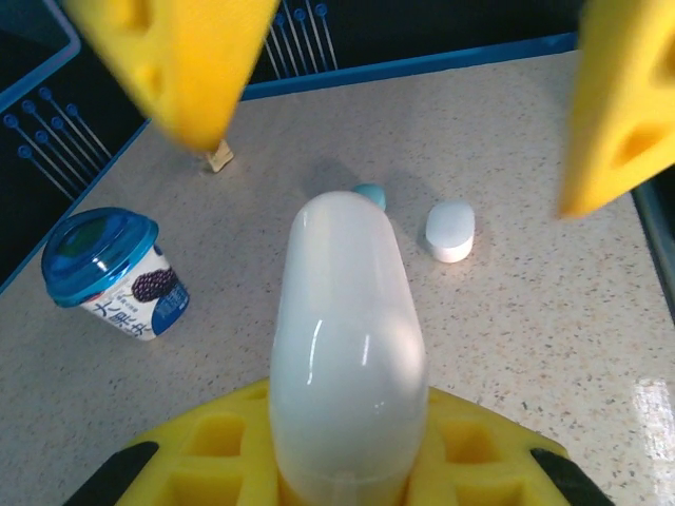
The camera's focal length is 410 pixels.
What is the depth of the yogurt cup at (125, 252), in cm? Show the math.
Physical span ~ 9.3 cm
Edge pixels: (99, 316), (141, 215)
Span in pixels = sqrt((141 - 99)**2 + (316 - 215)**2) = 109 px
Distance = focal length * physical span / span in pixels = 410 * 9.3 / 109 = 35.0 cm
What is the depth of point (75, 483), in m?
0.319
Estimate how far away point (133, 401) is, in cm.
35.5
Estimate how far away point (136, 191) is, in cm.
59.6
